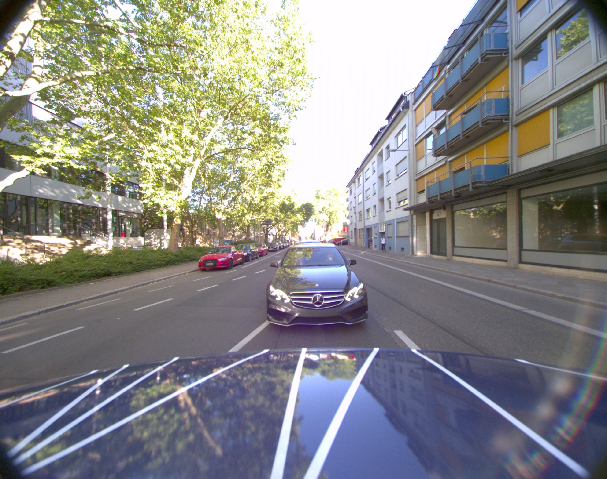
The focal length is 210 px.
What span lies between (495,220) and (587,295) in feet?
28.3

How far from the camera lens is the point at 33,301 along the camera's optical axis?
6446 millimetres

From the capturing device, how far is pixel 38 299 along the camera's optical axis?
6675mm

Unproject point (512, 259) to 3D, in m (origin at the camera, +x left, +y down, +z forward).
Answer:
(-8.80, 0.76, 9.03)

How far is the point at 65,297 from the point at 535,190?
17.0 m

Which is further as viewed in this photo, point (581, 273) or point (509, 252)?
point (509, 252)

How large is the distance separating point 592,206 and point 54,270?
89.4 ft

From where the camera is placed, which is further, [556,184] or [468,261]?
[468,261]

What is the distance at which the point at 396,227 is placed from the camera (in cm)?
2083

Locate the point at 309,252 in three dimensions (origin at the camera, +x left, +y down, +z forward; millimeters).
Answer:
(-127, 267, 5364)

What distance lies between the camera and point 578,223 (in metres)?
12.7

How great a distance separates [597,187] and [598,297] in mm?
3465

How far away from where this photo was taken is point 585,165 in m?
6.09

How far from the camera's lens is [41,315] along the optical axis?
539 cm

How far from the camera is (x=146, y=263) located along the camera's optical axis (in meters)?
11.8

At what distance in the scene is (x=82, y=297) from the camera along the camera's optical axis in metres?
6.94

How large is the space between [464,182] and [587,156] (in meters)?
3.99

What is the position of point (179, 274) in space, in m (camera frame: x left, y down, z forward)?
(6.76, 1.76, 11.47)

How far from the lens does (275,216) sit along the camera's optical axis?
1664 inches

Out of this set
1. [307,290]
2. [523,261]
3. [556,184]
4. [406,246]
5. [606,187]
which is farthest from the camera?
[406,246]

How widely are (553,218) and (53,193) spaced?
36.6m

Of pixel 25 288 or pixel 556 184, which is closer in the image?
pixel 25 288

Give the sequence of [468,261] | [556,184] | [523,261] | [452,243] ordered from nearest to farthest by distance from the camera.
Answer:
[556,184], [523,261], [468,261], [452,243]
